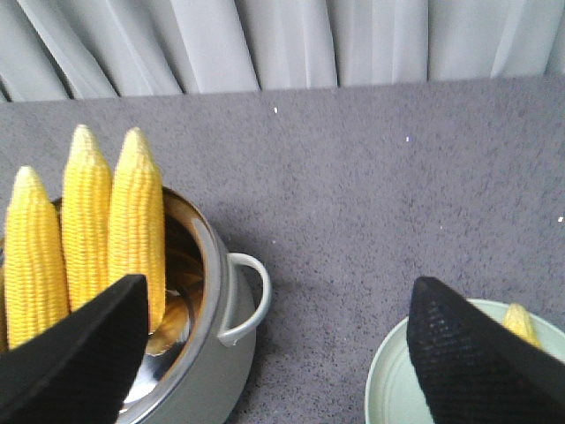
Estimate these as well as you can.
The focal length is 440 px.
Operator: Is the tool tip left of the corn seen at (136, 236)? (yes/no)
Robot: No.
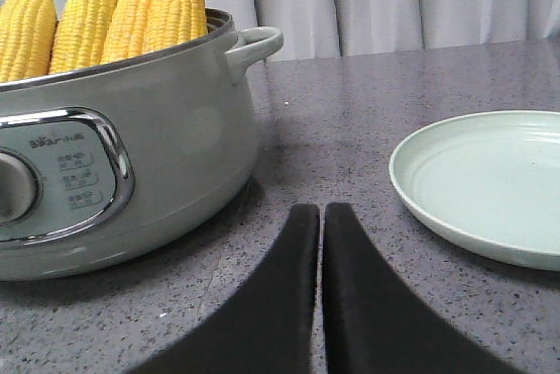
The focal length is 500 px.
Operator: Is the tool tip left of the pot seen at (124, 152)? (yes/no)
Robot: No.
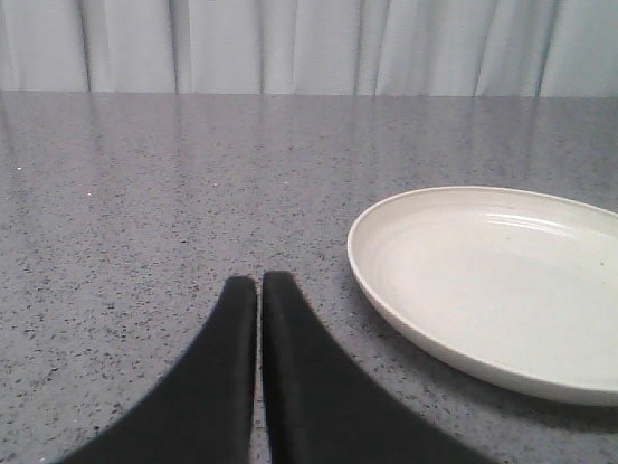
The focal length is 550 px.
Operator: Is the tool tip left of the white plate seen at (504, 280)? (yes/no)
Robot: Yes.
